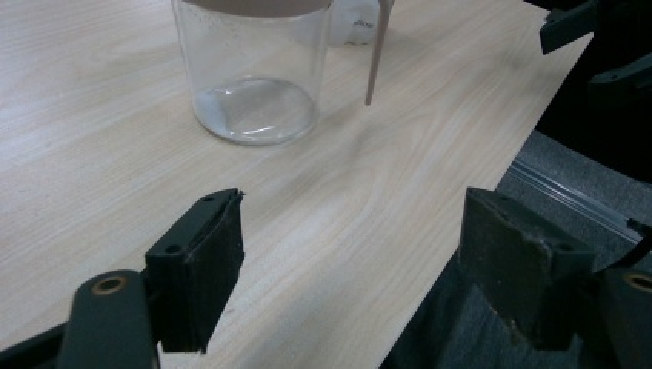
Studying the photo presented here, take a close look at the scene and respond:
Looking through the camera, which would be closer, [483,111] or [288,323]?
[288,323]

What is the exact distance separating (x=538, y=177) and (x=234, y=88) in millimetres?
1111

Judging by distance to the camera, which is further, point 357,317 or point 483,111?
point 483,111

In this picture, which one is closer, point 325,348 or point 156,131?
point 325,348

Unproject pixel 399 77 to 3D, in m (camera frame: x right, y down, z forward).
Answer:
(0.058, -0.085, 0.265)

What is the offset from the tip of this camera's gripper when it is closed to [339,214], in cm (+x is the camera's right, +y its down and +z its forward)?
(-0.3, 0.8, 6.0)

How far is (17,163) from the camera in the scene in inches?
6.59

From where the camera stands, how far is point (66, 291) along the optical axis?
0.133 meters

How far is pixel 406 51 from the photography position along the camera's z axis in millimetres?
295

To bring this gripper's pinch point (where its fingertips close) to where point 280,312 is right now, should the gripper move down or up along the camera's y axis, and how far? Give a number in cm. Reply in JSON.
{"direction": "down", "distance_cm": 4.6}

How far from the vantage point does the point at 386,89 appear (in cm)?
25.2

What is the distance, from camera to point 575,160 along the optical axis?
109.1cm

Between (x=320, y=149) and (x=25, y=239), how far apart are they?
0.146 meters

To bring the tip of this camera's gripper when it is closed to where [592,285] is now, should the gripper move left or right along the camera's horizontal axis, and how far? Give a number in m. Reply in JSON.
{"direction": "right", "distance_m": 0.043}

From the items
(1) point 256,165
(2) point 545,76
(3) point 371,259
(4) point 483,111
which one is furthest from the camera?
(2) point 545,76

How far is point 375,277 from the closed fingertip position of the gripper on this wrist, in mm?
55

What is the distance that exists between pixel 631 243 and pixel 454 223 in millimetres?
1094

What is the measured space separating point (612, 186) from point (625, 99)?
1083mm

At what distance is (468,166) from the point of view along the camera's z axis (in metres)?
0.210

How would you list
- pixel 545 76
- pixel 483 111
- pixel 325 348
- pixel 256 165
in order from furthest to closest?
pixel 545 76 > pixel 483 111 > pixel 256 165 > pixel 325 348

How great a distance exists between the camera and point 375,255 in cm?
16.1

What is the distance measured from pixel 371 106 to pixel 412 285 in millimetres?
131

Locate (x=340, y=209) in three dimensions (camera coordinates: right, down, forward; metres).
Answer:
(0.008, 0.013, 0.175)

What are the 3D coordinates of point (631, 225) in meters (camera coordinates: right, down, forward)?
(0.879, 0.117, 0.954)

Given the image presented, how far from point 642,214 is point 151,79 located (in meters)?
1.306

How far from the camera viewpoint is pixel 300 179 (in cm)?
18.5

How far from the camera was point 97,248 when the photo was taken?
14.6 cm
